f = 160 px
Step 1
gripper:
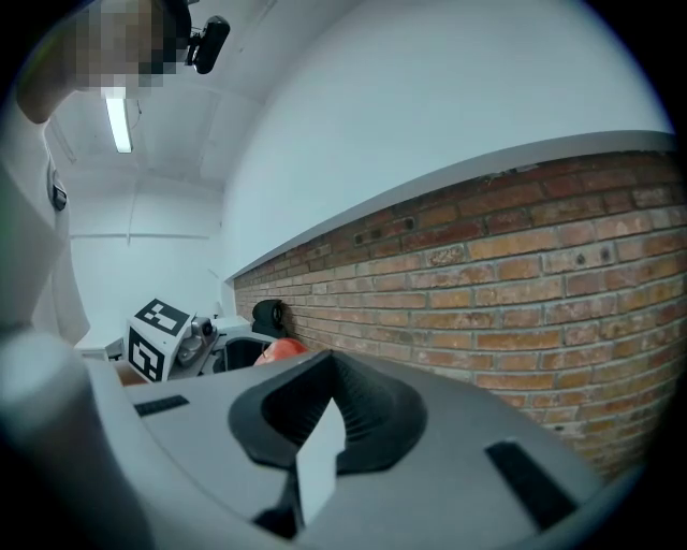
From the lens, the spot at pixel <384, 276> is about 51.6 centimeters away.
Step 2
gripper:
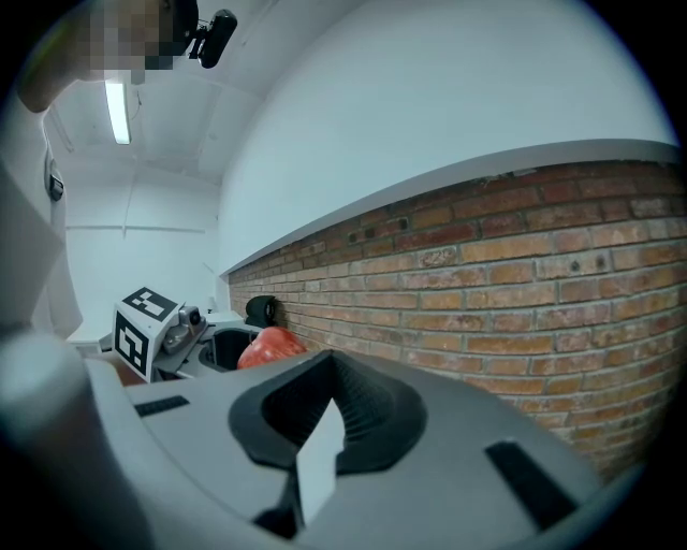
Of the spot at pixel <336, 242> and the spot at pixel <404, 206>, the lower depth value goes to the spot at pixel <404, 206>.
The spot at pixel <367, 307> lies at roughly 54.2 centimeters from the camera.
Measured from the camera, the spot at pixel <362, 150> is 37.6 centimeters away.
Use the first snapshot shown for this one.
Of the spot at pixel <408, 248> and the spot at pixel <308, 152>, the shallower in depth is the spot at pixel <408, 248>.
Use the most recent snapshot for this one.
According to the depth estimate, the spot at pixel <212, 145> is 138.2 centimeters from the camera.
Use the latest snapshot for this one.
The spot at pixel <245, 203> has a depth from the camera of 104.1 centimeters.
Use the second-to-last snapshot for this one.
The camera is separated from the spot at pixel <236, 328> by 100.5 centimeters.
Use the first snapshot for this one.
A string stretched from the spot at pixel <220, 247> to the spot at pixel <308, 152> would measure 220.8 centimeters.
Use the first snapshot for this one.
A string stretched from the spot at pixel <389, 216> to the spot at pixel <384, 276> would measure 19.5 centimeters.
